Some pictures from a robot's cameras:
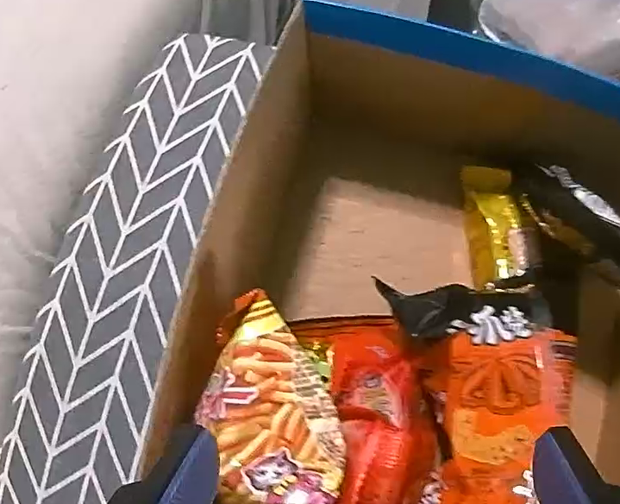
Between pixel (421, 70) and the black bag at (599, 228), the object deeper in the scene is pixel (421, 70).
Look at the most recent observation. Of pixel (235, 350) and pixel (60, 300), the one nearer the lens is pixel (235, 350).
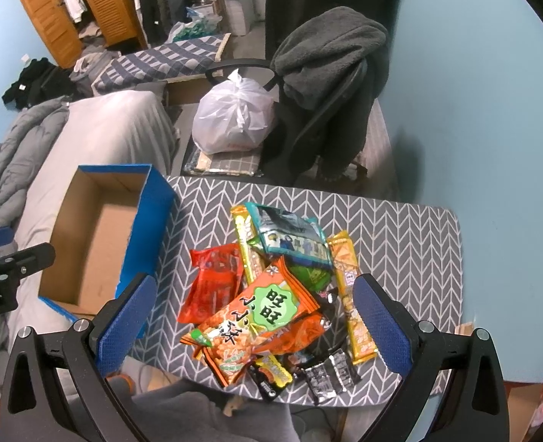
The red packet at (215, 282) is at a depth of 343 mm.
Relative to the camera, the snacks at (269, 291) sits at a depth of 262 mm.
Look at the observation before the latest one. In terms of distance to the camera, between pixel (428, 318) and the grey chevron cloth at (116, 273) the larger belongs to the grey chevron cloth at (116, 273).
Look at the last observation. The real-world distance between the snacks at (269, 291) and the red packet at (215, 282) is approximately 116 mm.
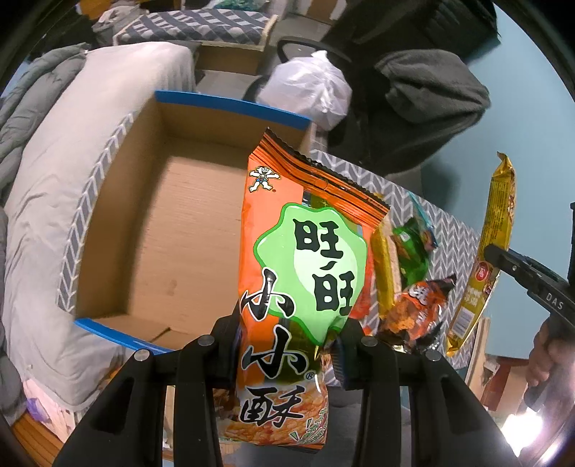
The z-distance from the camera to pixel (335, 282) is 80 mm.
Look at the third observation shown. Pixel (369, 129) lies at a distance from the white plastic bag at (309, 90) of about 248 mm.
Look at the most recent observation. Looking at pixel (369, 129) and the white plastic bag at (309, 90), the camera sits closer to the white plastic bag at (309, 90).
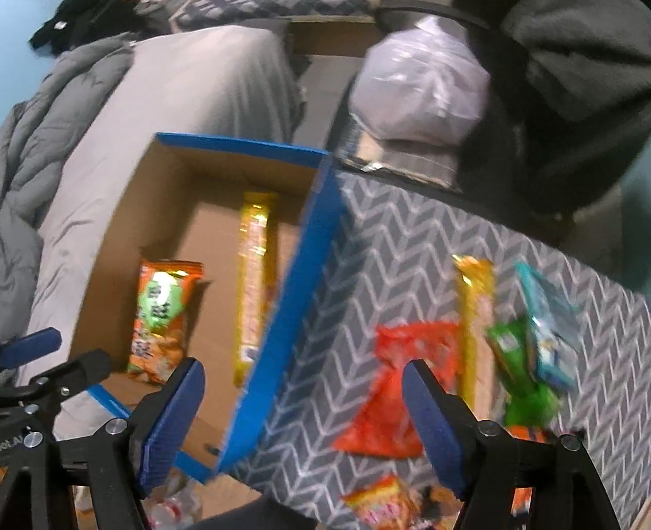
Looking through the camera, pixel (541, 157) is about 389 mm away.
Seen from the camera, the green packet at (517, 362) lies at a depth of 225 mm.
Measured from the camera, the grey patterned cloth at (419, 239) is 318 mm away.
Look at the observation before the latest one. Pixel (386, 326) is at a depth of 281 mm.
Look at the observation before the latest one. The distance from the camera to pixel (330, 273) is 80 mm.
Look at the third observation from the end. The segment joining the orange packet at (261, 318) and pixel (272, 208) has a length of 160 mm.
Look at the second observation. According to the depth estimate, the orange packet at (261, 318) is 237 mm from the camera.
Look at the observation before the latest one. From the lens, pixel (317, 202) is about 92 mm away.
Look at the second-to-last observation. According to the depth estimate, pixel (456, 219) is 420 mm from the camera.
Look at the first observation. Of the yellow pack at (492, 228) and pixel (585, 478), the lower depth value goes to pixel (585, 478).
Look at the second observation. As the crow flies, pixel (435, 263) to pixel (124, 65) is 2127 mm.
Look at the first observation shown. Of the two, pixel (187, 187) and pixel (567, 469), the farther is pixel (187, 187).
